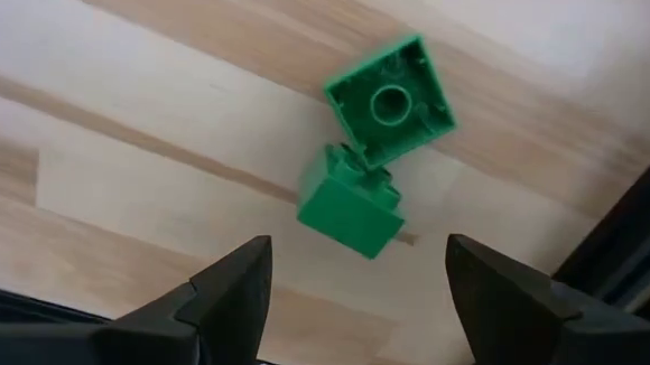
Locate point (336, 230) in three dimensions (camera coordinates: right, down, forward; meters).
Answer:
(0.004, 0.017, 0.131)

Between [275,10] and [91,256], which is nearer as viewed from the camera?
[275,10]

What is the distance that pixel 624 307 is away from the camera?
175 millimetres

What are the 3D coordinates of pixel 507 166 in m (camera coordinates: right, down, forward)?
(0.079, -0.007, 0.158)

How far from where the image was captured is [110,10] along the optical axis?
0.13 m

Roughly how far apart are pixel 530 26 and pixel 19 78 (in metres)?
0.19

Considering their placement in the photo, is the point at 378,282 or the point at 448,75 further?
the point at 378,282

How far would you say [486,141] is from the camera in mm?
153

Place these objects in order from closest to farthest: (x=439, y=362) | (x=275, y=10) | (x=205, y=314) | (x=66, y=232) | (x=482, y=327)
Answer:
1. (x=205, y=314)
2. (x=482, y=327)
3. (x=275, y=10)
4. (x=66, y=232)
5. (x=439, y=362)

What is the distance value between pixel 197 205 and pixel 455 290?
0.384 ft

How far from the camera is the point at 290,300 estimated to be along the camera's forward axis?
19.5 cm

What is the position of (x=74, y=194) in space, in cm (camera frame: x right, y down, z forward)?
(-11.3, 0.5, 16.2)

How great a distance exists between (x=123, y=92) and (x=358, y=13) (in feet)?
0.31

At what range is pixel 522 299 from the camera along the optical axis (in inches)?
2.75

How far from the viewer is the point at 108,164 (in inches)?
6.10

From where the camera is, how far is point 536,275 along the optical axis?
0.08m

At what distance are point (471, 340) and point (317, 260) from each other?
0.327 ft

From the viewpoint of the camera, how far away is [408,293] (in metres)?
0.19

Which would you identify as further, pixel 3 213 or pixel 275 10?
pixel 3 213

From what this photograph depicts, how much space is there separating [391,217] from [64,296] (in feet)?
0.59

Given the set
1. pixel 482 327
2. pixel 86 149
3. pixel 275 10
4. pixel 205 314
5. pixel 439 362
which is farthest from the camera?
pixel 439 362

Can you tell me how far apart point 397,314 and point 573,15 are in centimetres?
15.8

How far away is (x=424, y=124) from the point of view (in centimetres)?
12.8
